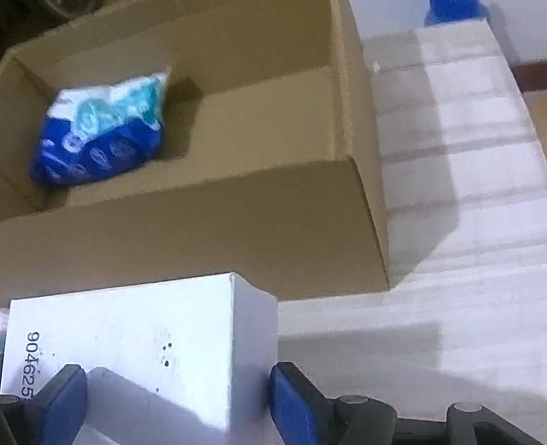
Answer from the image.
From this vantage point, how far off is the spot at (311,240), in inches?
10.1 inches
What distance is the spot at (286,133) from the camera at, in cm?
38.7 centimeters
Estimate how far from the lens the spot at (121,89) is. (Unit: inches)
16.7 inches
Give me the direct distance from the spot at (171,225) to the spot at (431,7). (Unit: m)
0.640 meters
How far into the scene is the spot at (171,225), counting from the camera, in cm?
25.6 centimeters
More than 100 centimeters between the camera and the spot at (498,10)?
no
